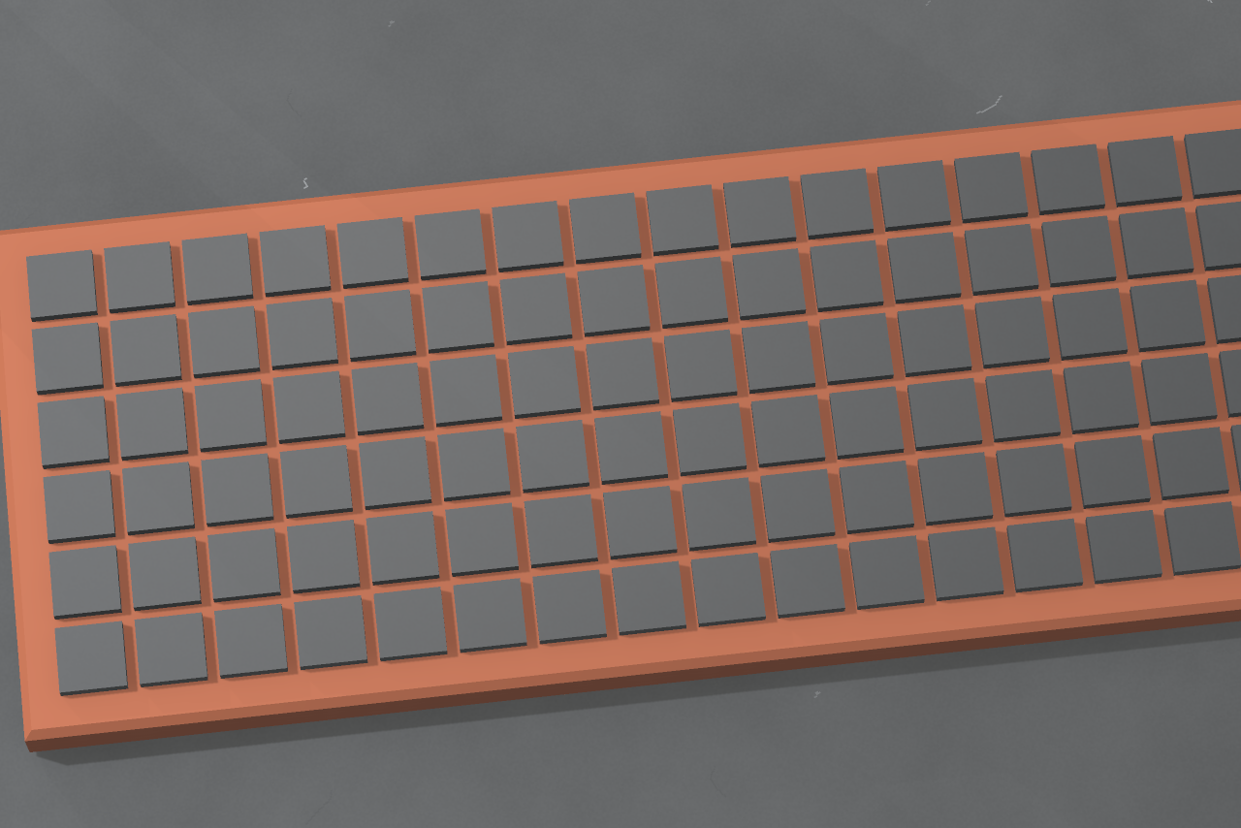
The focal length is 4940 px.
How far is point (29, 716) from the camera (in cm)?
116.9
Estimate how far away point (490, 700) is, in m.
1.180
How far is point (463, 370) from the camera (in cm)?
119.3
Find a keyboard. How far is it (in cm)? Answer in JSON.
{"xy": [623, 425], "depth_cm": 118.8}
